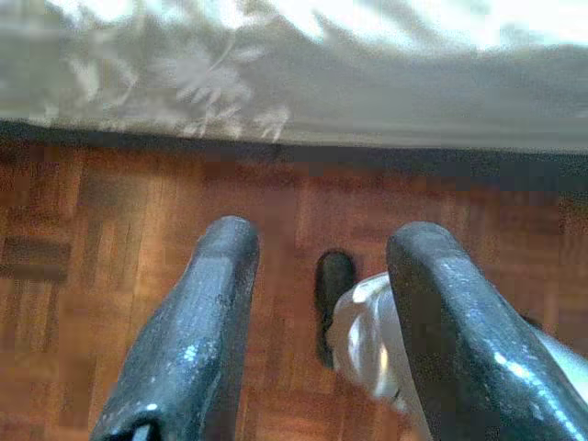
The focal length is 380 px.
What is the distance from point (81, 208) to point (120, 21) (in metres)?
0.531

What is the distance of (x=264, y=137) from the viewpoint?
1.499 feet

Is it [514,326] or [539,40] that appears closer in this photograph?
[514,326]

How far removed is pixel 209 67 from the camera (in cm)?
34.3

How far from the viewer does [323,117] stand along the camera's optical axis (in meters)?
0.400

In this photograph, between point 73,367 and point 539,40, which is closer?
point 539,40

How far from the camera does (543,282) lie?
71.4 cm

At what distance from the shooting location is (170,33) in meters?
0.309

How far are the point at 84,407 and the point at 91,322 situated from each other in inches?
6.91

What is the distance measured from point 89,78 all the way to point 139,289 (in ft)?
1.539

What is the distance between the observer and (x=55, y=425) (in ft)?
2.462

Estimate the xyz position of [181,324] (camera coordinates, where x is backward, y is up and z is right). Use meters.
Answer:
(-0.059, -0.017, -0.018)

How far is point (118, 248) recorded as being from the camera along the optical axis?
0.730 meters

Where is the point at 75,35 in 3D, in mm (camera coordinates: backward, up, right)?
(-318, 162, -191)

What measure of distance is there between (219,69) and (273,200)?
15.21 inches

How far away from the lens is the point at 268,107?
0.399m

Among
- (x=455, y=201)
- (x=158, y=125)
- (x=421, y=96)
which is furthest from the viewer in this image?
(x=455, y=201)

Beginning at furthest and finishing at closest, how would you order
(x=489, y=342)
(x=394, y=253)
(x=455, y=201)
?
(x=455, y=201), (x=394, y=253), (x=489, y=342)

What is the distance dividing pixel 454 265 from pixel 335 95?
0.313 metres

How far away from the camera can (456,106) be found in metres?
0.348

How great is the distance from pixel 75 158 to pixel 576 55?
792mm

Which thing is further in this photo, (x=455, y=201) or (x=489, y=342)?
(x=455, y=201)

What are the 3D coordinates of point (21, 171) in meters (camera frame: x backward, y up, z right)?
(-0.738, 0.101, -0.553)
